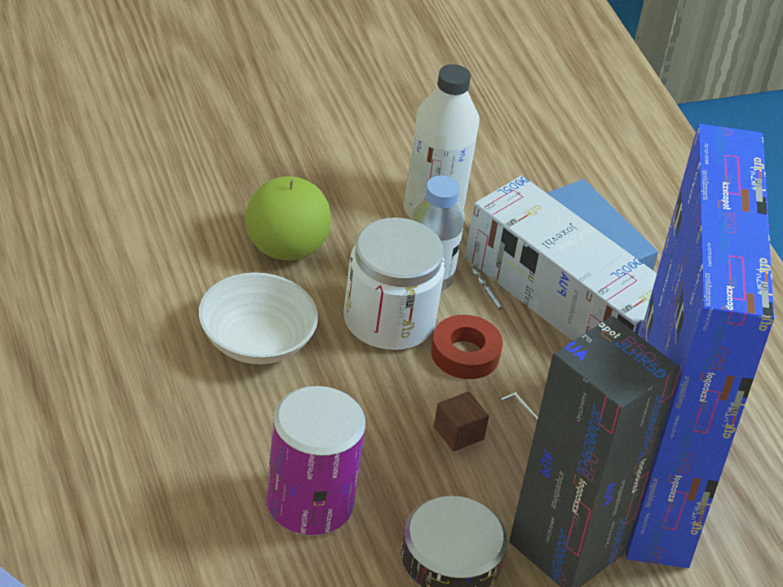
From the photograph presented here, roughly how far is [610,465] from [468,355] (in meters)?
0.292

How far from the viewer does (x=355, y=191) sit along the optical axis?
6.371ft

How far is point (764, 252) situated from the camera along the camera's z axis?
148.6cm

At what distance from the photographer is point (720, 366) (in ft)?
4.841

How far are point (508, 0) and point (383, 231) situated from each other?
0.536 meters

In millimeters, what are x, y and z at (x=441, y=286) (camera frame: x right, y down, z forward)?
(45, -6, 1773)

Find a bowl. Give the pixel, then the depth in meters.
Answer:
(258, 317), 1.796 meters

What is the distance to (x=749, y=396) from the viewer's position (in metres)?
1.795

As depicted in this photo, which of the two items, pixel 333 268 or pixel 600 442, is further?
pixel 333 268

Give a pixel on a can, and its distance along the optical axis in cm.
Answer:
[453, 544], 159.0 cm

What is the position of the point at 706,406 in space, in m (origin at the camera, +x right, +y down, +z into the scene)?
(0.242, 0.087, 1.506)

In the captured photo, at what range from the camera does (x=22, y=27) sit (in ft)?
6.805

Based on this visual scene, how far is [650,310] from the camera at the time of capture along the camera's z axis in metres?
1.715

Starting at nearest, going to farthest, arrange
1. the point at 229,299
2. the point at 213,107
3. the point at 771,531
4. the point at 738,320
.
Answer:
the point at 738,320 → the point at 771,531 → the point at 229,299 → the point at 213,107

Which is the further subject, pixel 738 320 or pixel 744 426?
pixel 744 426

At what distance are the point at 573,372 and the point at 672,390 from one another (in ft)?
0.278

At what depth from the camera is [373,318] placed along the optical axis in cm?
175.9

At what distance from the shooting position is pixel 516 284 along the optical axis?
184.6 cm

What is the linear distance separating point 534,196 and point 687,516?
1.275 feet
